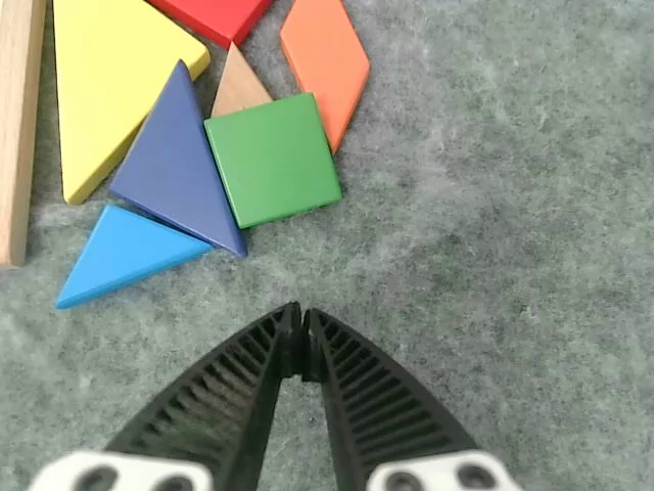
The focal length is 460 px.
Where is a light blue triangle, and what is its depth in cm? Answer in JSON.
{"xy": [123, 252], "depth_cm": 13.8}
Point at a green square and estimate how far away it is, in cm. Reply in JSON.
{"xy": [272, 160], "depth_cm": 14.7}
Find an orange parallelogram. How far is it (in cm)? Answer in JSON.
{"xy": [326, 60], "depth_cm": 15.8}
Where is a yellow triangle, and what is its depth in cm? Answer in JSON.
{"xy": [107, 82], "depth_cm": 15.2}
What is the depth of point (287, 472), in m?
0.134
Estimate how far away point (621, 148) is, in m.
0.164
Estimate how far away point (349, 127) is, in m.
0.161
